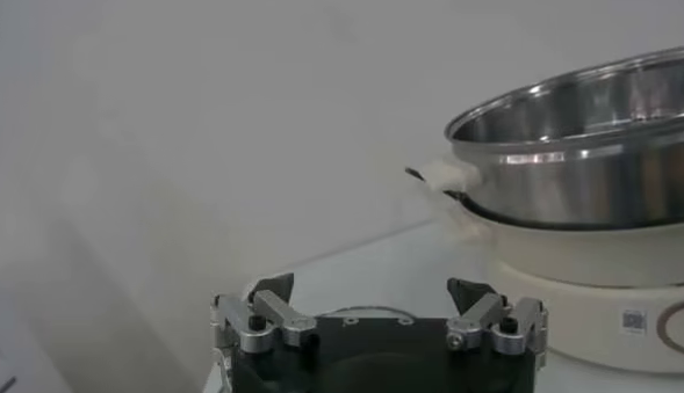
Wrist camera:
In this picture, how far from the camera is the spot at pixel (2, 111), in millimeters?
603 millimeters.

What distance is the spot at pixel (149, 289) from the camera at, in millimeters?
732 millimeters.

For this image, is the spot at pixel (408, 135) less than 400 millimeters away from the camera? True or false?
False.

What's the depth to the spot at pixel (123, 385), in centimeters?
80.0 centimeters.

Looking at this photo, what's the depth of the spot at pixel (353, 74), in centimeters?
62.8 centimeters.

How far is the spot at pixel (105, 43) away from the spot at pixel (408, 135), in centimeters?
50.1 centimeters.

